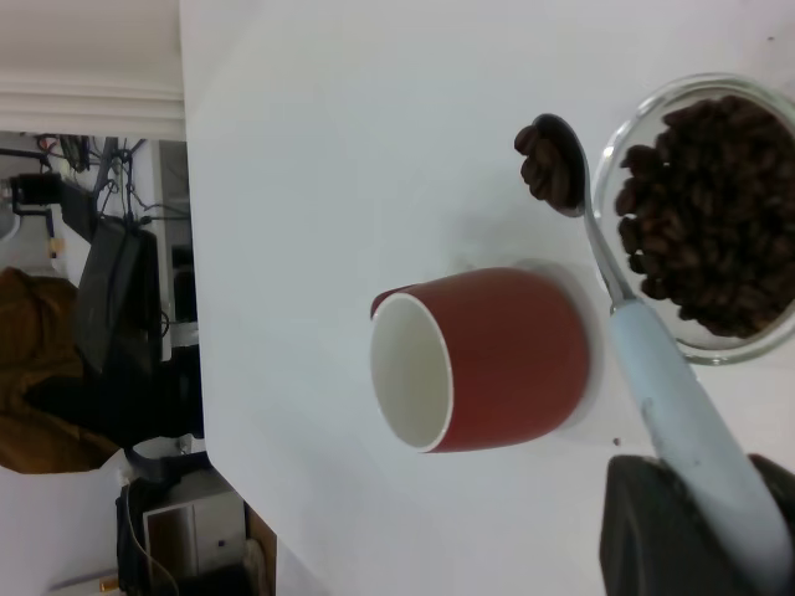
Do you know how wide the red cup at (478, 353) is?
4.4 inches
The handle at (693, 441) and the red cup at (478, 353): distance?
9.2 inches
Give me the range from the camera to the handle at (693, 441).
4.3 inches
